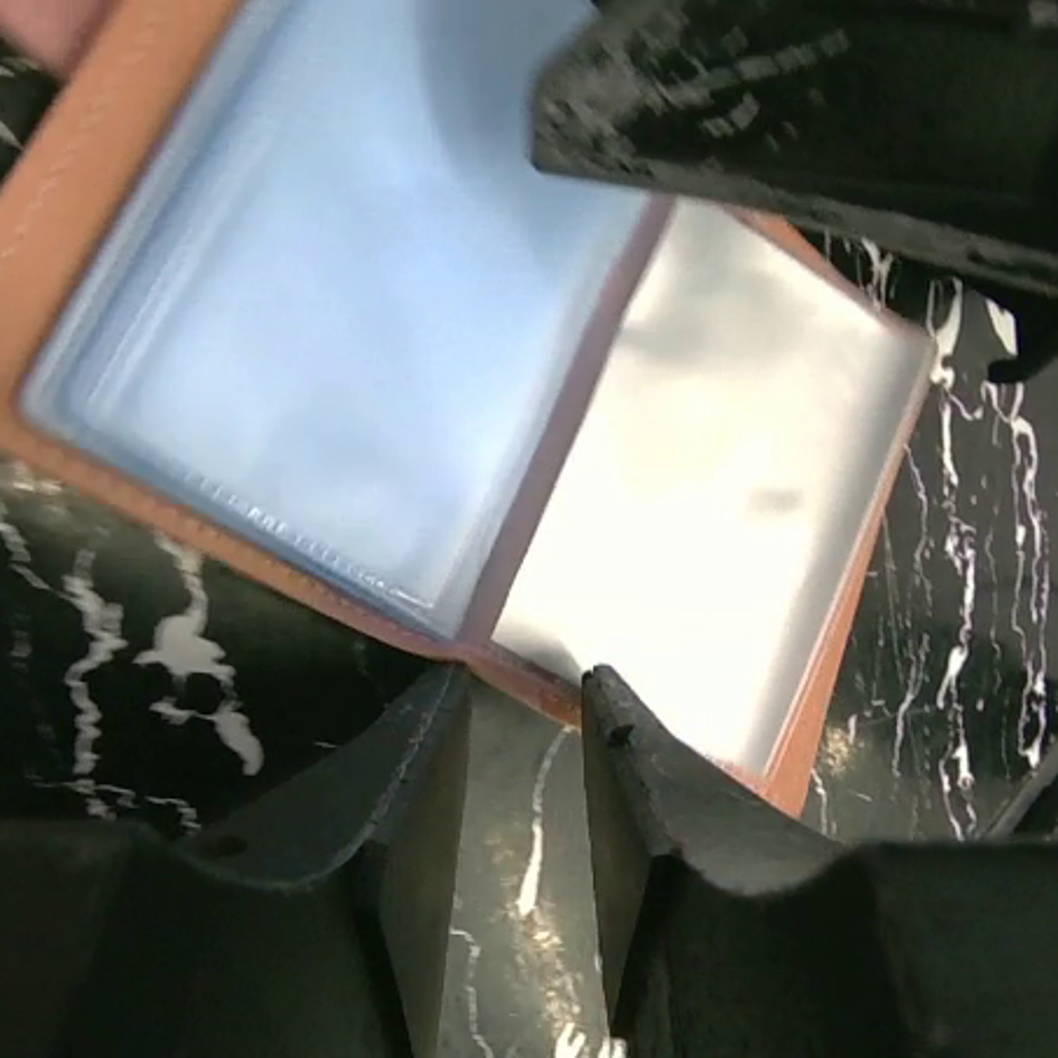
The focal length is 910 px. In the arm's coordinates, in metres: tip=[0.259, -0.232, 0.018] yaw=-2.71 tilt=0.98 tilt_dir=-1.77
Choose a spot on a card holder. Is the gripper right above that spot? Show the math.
Card holder: at (342, 328)
Spot straight below the gripper: (500, 681)
Offset right in the picture: about -0.029 m
Offset up in the picture: about 0.055 m
Picture right, in the arm's axes = (cos(yaw), sin(yaw)) = (cos(-2.71), sin(-2.71)) = (-0.908, -0.418)
Picture up, in the arm's axes = (-sin(yaw), cos(yaw)) = (0.418, -0.908)
Move = offset right * picture right + offset up * picture up = -0.029 * (-0.908, -0.418) + 0.055 * (0.418, -0.908) = (0.049, -0.038) m
New position = tip + move = (0.259, -0.232) + (0.049, -0.038) = (0.308, -0.270) m
Distance to move = sqrt(0.049^2 + (-0.038)^2) = 0.062 m
Lined up (within 0.02 m)? 0.062 >= 0.02, so no
